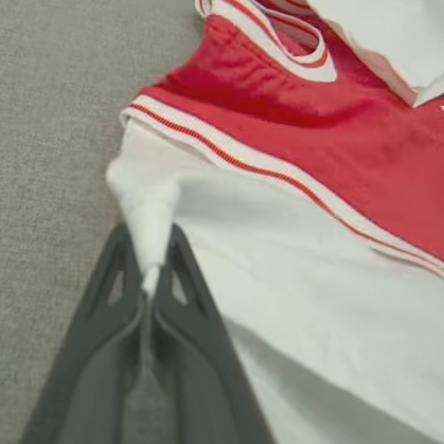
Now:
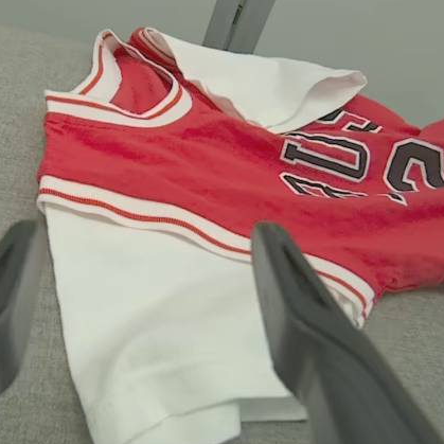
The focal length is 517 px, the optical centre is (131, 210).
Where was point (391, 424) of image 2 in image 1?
on the gripper
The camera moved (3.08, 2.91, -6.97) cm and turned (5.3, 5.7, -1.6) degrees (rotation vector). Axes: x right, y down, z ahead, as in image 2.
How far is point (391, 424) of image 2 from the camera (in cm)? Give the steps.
Same point in image 1: it moves with the camera, so can't triangulate
Depth ≈ 6.3 cm
